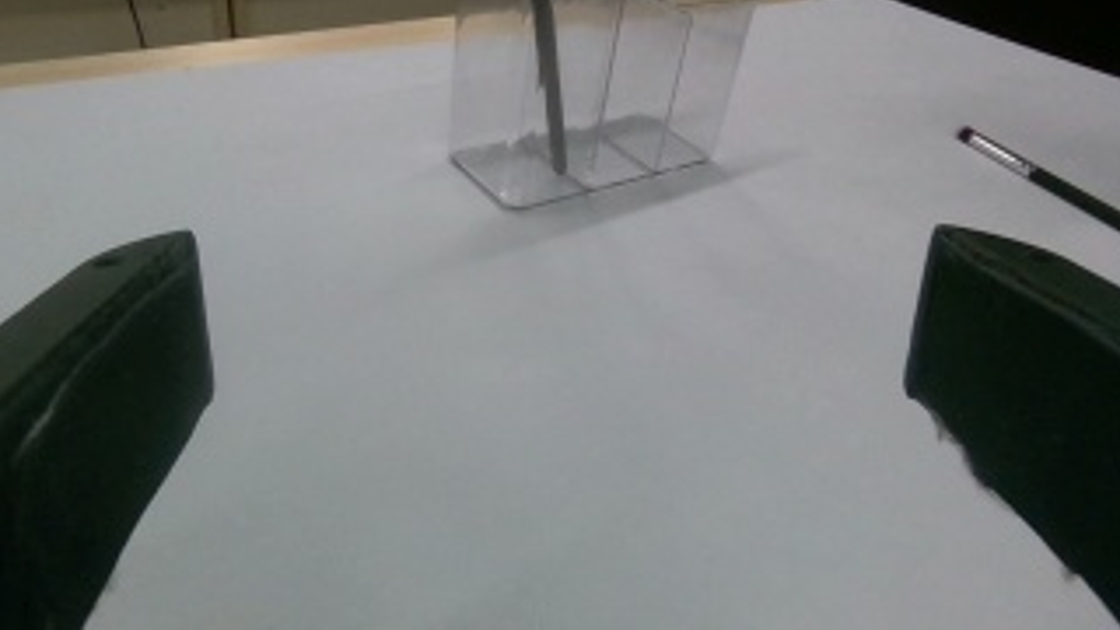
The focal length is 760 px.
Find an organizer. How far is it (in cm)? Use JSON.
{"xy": [649, 19], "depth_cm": 31.2}
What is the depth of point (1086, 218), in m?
0.367
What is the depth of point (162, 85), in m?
0.407
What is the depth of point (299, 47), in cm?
53.5
